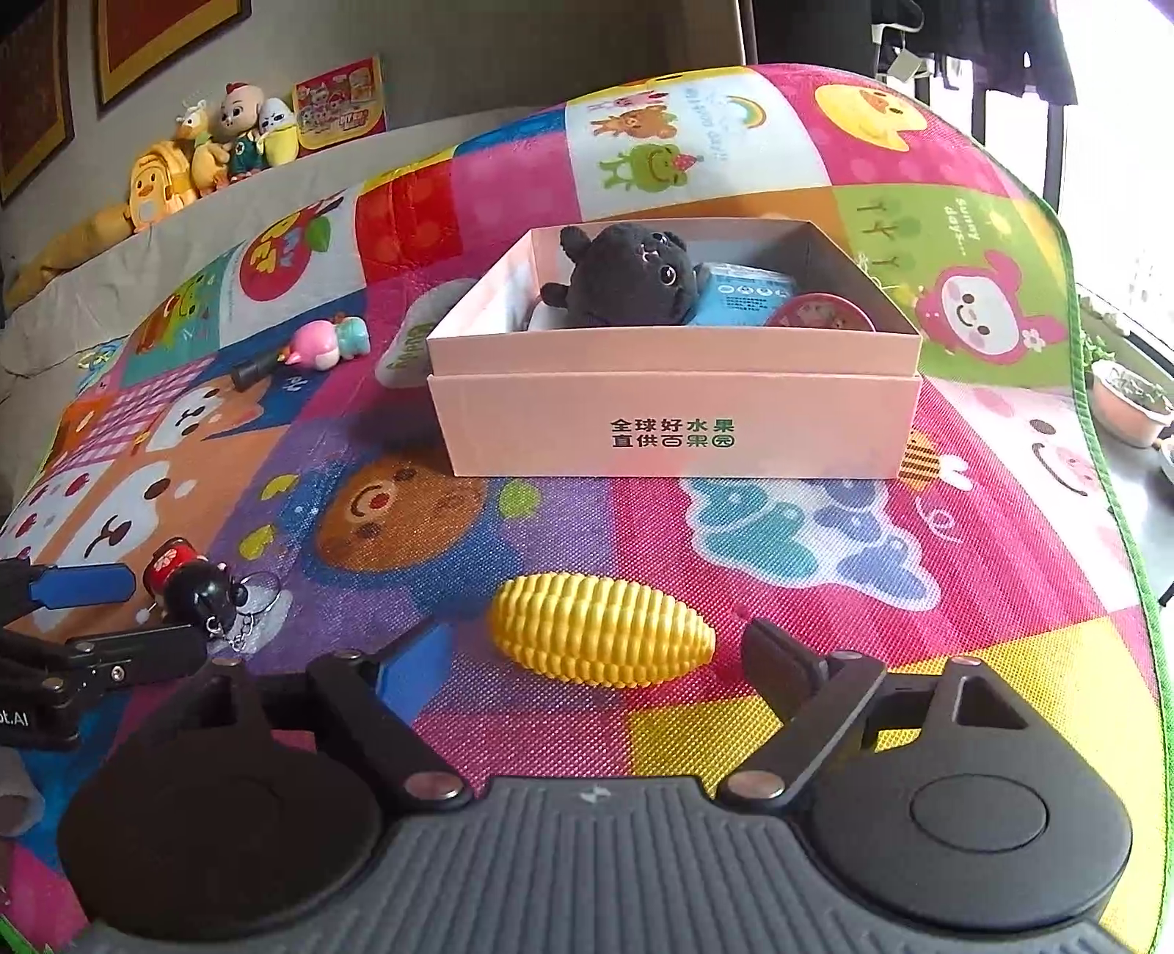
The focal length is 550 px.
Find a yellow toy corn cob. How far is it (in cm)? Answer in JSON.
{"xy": [602, 639], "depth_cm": 12.6}
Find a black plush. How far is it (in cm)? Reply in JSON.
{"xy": [624, 276], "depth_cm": 25.4}
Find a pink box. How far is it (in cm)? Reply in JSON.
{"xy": [675, 426], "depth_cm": 21.3}
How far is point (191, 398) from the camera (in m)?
0.385
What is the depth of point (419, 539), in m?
0.217
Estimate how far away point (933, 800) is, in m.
0.046
